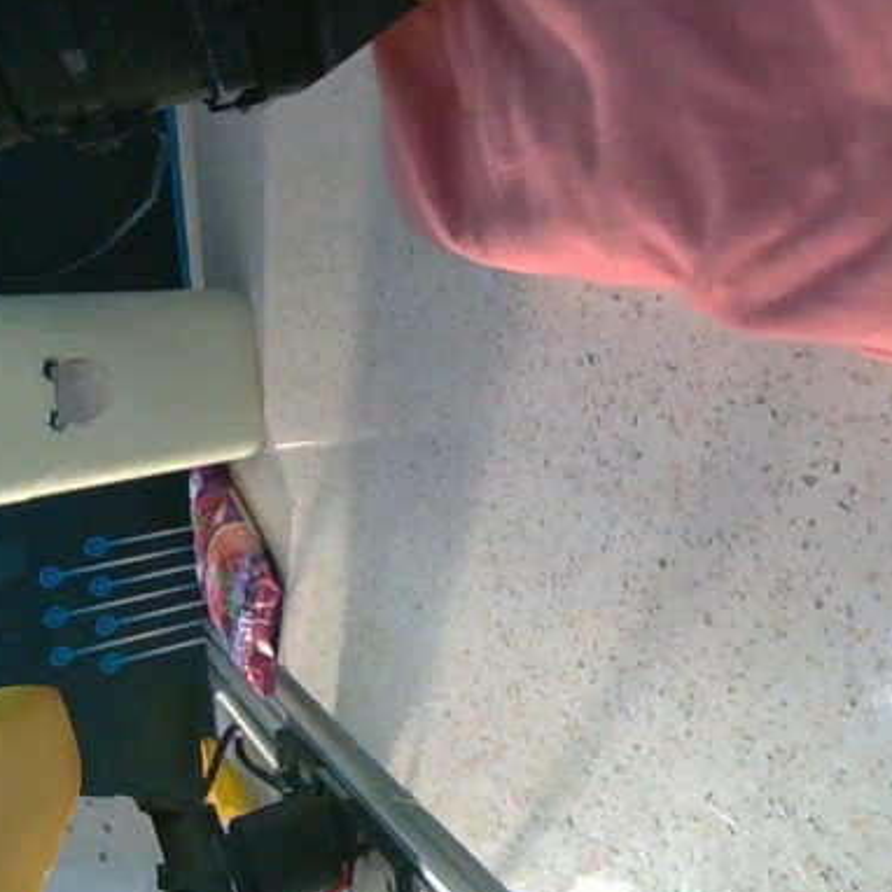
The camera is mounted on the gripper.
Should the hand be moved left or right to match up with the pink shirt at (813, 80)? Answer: Right
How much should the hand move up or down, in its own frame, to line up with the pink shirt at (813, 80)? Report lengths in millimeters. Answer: 44 mm up
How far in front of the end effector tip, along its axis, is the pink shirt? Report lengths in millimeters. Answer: 151 mm
